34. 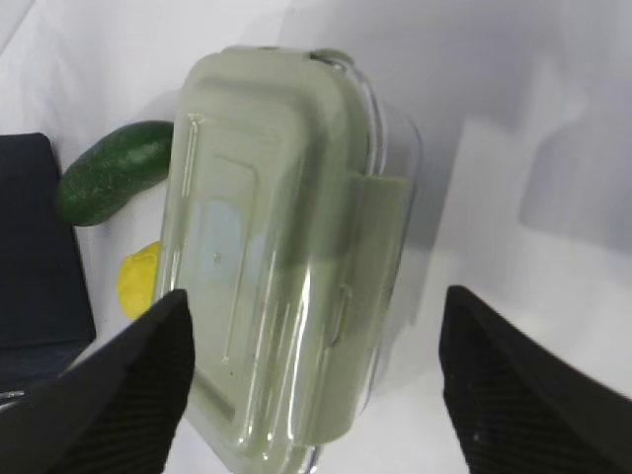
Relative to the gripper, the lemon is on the left.
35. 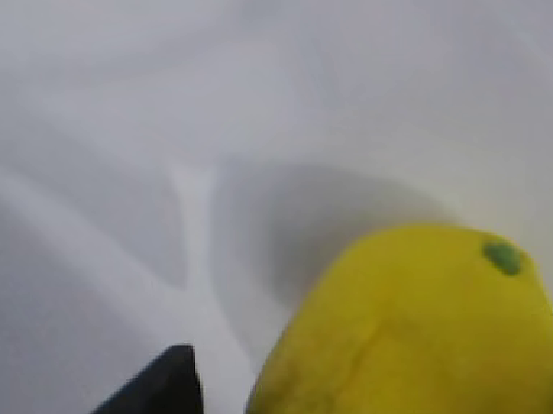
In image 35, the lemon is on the right.
